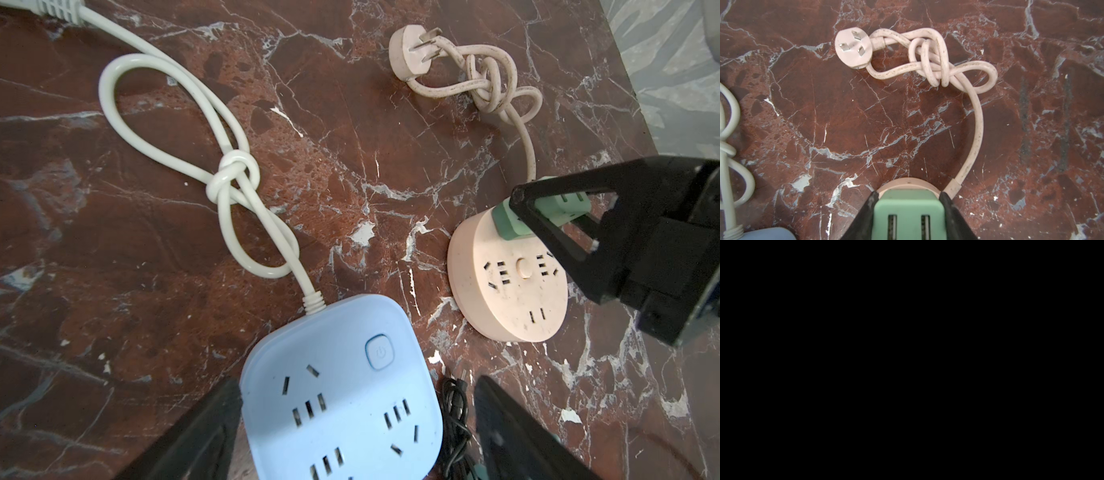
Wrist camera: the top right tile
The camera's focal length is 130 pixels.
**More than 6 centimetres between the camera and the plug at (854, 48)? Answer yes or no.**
yes

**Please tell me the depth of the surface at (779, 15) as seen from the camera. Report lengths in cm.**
Maybe 17.5 centimetres.

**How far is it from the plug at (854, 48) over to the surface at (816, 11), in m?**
I'd say 0.098 metres.

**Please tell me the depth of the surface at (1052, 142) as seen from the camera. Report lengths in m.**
Around 0.151 metres.

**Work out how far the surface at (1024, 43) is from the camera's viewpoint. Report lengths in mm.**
Roughly 167 millimetres.

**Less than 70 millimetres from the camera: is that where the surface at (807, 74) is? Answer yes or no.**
no

